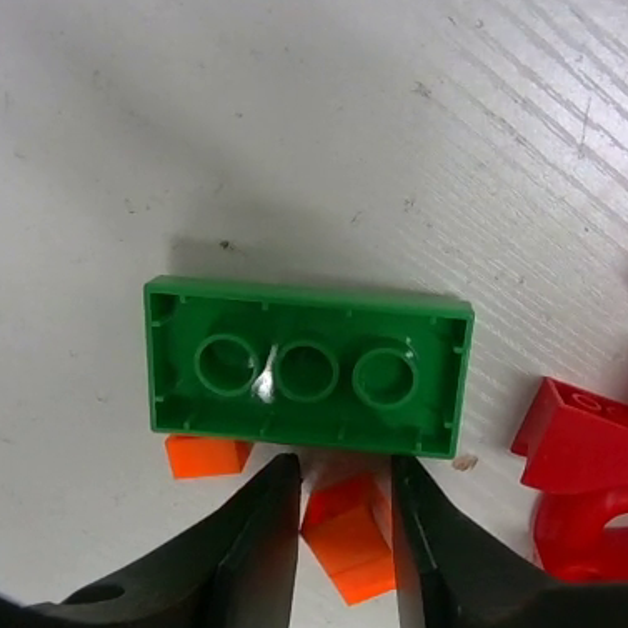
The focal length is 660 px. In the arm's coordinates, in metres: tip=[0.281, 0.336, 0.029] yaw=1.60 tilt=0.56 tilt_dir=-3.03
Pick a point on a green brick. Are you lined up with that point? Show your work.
Green brick: at (300, 367)
Spot straight below the gripper: (346, 460)
Offset right in the picture ≈ -0.008 m
Offset up in the picture ≈ 0.026 m
Picture right, in the arm's axes = (cos(yaw), sin(yaw)) = (cos(1.60), sin(1.60)) = (-0.029, 1.000)
Picture up, in the arm's axes = (-sin(yaw), cos(yaw)) = (-1.000, -0.029)
Move = offset right * picture right + offset up * picture up = -0.008 * (-0.029, 1.000) + 0.026 * (-1.000, -0.029) = (-0.026, -0.009) m
New position = tip + move = (0.281, 0.336) + (-0.026, -0.009) = (0.255, 0.327) m
Length of the move = sqrt((-0.026)^2 + (-0.009)^2) = 0.028 m
Lined up (within 0.02 m)? 0.028 >= 0.02, so no
